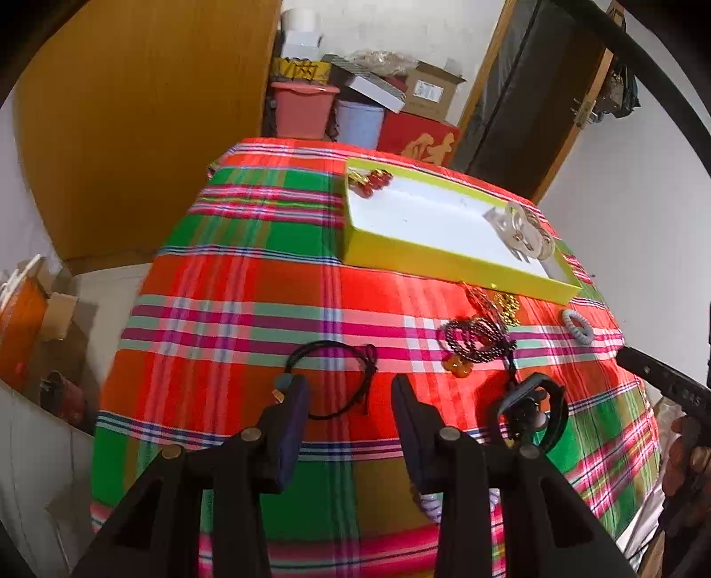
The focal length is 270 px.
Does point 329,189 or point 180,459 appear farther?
point 329,189

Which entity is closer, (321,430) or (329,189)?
(321,430)

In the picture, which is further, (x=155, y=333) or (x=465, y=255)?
(x=465, y=255)

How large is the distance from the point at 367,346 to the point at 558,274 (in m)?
0.28

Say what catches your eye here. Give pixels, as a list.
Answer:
- black cord bracelet (331, 382)

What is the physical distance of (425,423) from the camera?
0.08 metres

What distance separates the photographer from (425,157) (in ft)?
3.60

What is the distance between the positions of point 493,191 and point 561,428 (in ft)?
1.42

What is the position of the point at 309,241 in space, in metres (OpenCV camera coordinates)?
(-0.036, -0.057, 0.219)

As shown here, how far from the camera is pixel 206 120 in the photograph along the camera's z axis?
465mm

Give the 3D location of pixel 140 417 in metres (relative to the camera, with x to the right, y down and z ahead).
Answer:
(-0.116, 0.058, 0.107)

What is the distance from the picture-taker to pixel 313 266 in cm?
20.0

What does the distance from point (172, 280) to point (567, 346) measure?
360mm

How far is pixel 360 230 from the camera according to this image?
0.18 metres

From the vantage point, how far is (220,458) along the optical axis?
0.207ft

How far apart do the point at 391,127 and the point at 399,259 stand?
1.02 metres

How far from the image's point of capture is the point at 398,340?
0.18m

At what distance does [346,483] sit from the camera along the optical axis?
0.12 meters
